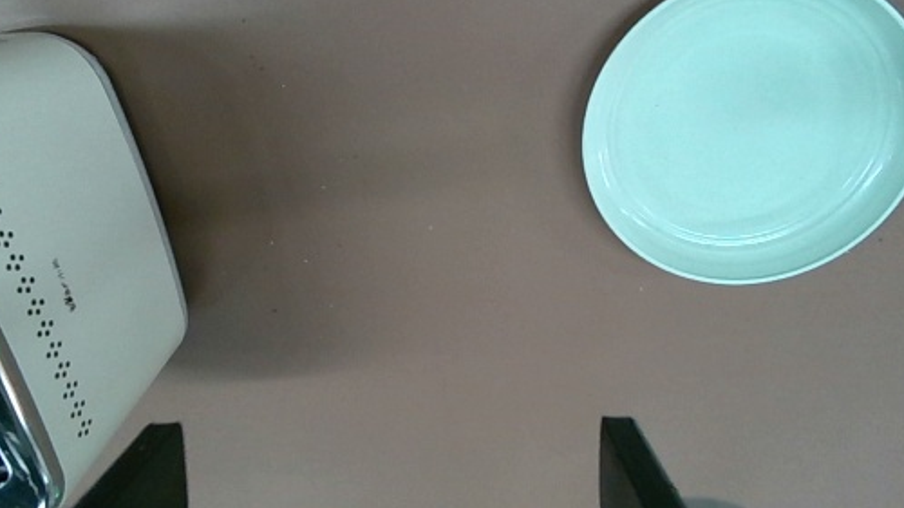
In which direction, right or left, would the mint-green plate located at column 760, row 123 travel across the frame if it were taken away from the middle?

right

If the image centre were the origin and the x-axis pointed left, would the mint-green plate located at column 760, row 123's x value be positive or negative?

negative

